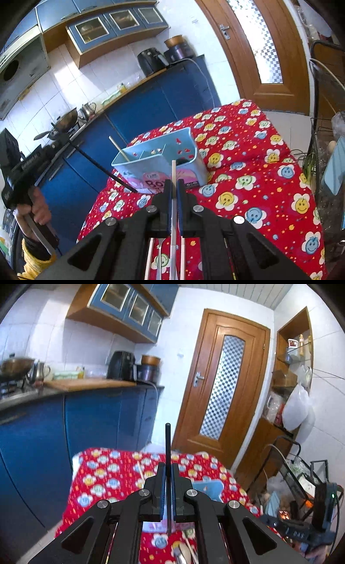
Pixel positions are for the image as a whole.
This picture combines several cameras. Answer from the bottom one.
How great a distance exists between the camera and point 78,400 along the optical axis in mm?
541

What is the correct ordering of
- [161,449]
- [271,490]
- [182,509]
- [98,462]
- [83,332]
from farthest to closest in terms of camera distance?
[161,449], [83,332], [271,490], [98,462], [182,509]

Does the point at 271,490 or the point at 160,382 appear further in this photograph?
the point at 160,382

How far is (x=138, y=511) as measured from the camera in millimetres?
55

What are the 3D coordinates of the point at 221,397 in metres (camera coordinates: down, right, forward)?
(-0.317, 0.563, 1.466)

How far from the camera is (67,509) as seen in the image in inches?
7.89

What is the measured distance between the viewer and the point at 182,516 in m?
0.058

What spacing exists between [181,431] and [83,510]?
151.3 centimetres

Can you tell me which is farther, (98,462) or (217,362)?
(217,362)

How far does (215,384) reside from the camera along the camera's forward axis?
1449mm

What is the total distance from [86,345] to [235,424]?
177.2 cm

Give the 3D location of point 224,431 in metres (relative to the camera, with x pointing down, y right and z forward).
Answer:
(0.091, 0.631, 1.548)

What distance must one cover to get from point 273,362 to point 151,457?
167.6 cm

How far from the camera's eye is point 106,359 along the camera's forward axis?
1.175 metres

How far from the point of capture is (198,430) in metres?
1.632

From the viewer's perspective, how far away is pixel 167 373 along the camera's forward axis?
155.9 cm

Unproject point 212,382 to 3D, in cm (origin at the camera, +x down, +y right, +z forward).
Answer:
(-47.9, 45.2, 145.1)

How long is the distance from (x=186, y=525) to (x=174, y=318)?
1.931 meters

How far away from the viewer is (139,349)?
5.113 ft

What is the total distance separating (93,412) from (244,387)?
148.9 centimetres

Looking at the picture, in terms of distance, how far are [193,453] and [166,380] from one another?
0.978 metres

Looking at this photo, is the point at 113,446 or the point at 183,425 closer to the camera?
the point at 113,446

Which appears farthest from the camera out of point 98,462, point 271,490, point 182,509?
point 271,490
